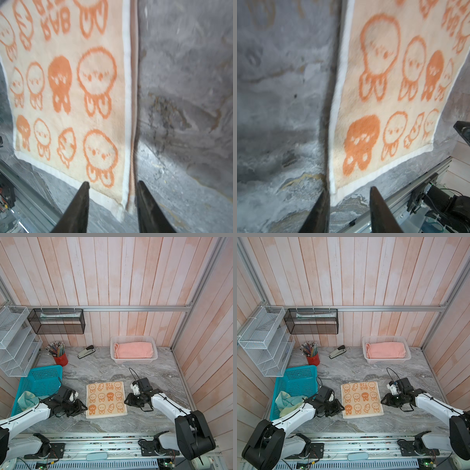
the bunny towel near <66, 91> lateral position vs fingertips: 0.06 meters left.
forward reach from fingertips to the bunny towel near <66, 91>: 0.10 meters.
